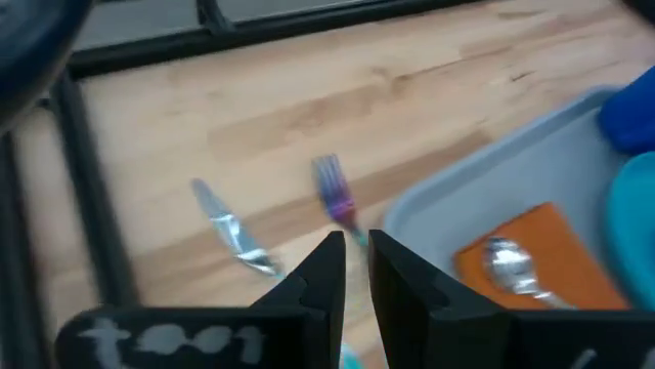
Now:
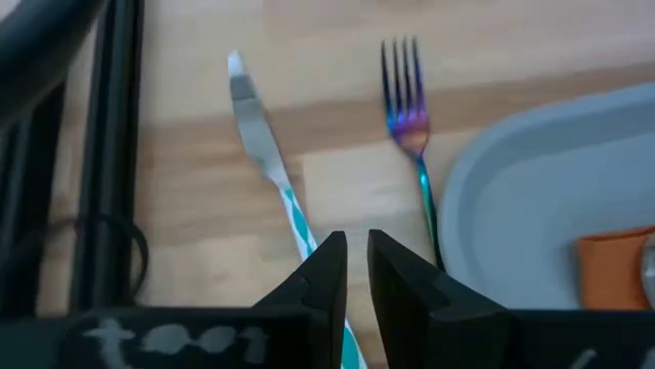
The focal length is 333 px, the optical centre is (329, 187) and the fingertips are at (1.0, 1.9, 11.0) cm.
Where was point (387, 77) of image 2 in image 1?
[323, 180]
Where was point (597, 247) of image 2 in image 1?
[462, 257]
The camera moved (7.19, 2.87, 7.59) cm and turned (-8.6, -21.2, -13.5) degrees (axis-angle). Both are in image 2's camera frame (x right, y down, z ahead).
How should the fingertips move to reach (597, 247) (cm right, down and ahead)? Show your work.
Match in image 1: (462, 257)
Lens distortion: small
Without the rotation = (462, 257) rotated by (8.6, 21.2, 13.5) degrees = (609, 268)
Disparity in y = 268 - 247 = 21 px
Pixels from centre = 268 - 187 = 81 px
Depth = (focal length * move down - pixels from centre * move ahead) / disparity = (333 * 2.87 - 81 * 7.59) / 21 = (955.71 - 614.79) / 21 = 340.92 / 21 = 16.2 cm
Right of the camera ~ 13.2 cm
Down from the camera ~ 2.9 cm
Offset = (right, down, depth) - fingertips = (13.2, 2.9, 16.2) - (1.0, 1.9, 11.0) = (12.2, 1.0, 5.2) cm
If I closed now, would that point be between the fingertips? no
